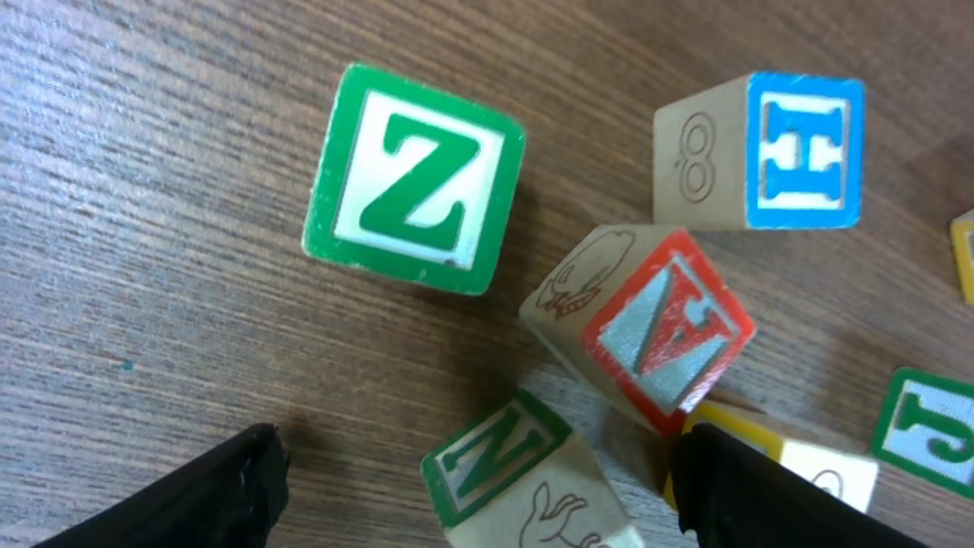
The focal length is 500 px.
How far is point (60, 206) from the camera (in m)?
0.089
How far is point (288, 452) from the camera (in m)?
0.104
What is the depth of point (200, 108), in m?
0.094
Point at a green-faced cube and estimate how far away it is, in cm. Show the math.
Location: (423, 151)
Opposite edges: (322, 157), (511, 205)
Size in the image = sqrt((511 - 322)^2 + (205 - 157)^2) = 195 px
Real size: about 3.1 cm
Depth = focal length * real size / size in the image = 500 * 3.1 / 195 = 7.9 cm
